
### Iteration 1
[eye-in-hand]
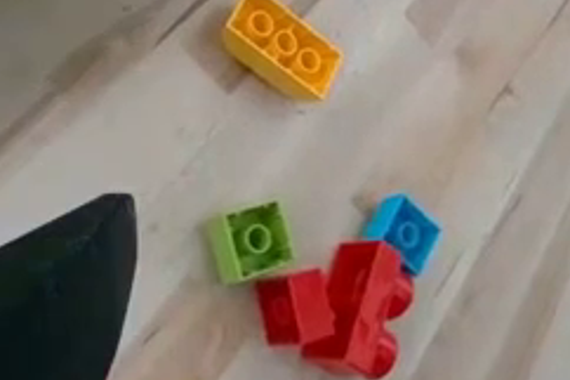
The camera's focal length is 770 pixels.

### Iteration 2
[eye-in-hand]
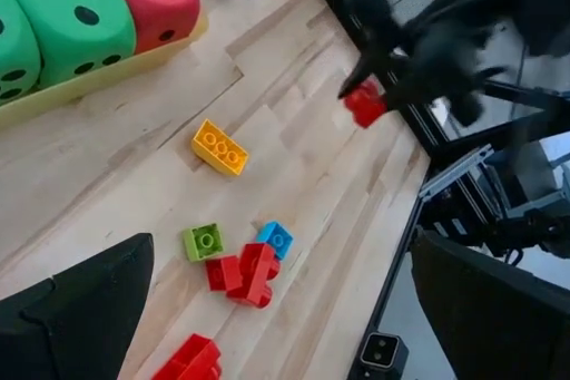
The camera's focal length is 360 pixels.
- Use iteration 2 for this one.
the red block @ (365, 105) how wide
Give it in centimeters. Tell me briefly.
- Close to 3.3 cm.
